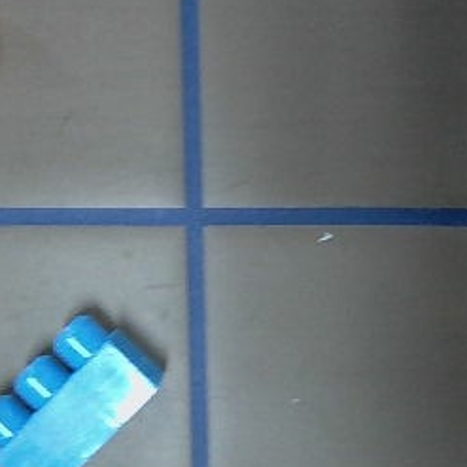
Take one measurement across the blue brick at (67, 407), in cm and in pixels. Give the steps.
Physical span: about 5.8 cm
Endpoints: (27, 369), (105, 444)
Apparent span = sqrt((105 - 27)^2 + (444 - 369)^2) = 108 px
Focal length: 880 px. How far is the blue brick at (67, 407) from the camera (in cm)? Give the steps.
Distance = focal length * physical span / apparent span = 880 * 5.8 / 108 = 47.3 cm
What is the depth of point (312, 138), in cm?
48.1
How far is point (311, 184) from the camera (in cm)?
48.4
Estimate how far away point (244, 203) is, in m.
0.486
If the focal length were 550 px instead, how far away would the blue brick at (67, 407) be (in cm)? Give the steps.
Distance = focal length * physical span / apparent span = 550 * 5.8 / 108 = 29.5 cm
